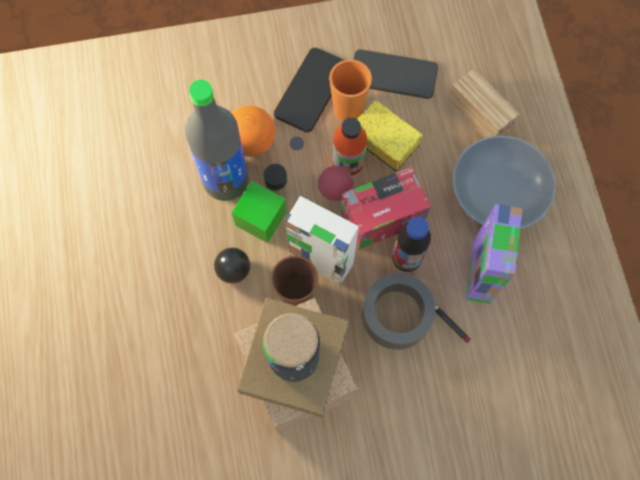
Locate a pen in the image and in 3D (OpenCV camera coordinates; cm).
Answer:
(452, 324), at (20.4, 13.0, 123.3)

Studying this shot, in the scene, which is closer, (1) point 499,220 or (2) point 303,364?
(2) point 303,364

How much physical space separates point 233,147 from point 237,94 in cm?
24.9

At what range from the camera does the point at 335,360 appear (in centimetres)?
108.9

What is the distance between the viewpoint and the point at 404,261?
1.22 metres

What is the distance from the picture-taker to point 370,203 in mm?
1223

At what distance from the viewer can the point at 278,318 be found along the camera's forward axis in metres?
0.98

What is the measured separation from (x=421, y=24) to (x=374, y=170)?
0.29 meters

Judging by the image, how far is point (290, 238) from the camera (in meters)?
1.17

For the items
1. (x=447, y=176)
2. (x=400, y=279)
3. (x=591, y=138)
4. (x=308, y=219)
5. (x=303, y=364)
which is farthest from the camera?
(x=591, y=138)

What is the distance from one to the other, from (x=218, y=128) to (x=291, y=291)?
11.62 inches

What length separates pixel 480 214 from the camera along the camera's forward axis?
1.29 metres

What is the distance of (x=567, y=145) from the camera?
1.34 m

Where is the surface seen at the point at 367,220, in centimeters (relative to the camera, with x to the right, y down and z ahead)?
(7.2, -3.0, 121.4)

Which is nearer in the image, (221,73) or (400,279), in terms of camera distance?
(400,279)

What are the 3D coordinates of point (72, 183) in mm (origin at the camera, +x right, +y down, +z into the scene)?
(-406, -93, 1314)

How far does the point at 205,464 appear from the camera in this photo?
117.6cm

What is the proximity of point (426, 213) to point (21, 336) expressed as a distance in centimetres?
65.3

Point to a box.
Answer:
[494, 254]
